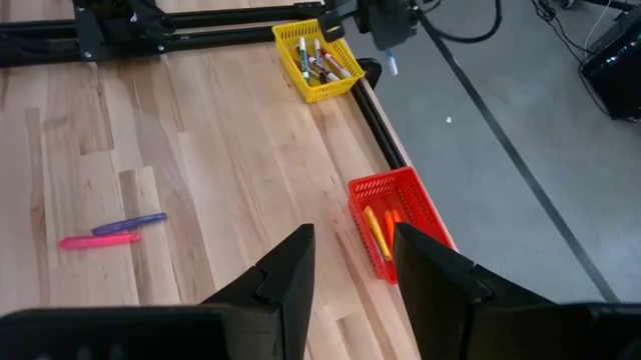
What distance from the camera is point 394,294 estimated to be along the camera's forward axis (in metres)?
0.464

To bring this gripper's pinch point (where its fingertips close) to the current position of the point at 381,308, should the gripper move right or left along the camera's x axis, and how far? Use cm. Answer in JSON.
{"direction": "right", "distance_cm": 6.6}

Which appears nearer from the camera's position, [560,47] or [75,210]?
[75,210]

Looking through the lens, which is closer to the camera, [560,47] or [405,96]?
[405,96]

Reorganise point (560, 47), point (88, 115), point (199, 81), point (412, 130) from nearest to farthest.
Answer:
point (88, 115) → point (199, 81) → point (412, 130) → point (560, 47)

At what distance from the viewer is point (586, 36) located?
100.60 inches

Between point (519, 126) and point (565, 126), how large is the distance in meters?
0.360

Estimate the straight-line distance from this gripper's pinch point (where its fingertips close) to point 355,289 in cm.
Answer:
37.3

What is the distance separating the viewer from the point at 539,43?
2382mm

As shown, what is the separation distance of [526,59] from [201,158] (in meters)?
2.509

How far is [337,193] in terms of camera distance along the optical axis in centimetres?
51.8

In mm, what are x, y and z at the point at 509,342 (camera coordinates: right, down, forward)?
(28, 25, 49)

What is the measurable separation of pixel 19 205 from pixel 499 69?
2.436 m

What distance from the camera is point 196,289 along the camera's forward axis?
41.2 cm

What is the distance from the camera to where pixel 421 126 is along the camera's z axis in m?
1.755

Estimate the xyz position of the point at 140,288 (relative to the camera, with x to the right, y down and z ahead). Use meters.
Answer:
(-0.230, 0.135, 0.400)

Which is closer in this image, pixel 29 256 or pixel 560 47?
pixel 29 256

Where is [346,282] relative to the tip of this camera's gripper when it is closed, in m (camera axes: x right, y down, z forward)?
(0.018, 0.126, 0.349)

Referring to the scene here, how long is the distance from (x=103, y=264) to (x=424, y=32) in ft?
7.381

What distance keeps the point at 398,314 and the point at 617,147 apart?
2393 mm

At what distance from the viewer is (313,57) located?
24.40 inches

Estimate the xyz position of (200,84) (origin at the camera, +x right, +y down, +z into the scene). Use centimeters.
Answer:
(-21.5, -16.4, 55.7)

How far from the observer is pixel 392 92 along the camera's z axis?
1.822m

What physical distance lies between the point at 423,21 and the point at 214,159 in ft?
7.064

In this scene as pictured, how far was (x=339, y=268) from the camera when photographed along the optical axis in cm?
46.5

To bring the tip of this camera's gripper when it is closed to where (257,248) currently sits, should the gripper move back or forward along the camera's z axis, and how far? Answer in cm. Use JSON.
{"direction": "forward", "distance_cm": 34.4}

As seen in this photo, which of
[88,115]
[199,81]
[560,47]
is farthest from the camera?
[560,47]
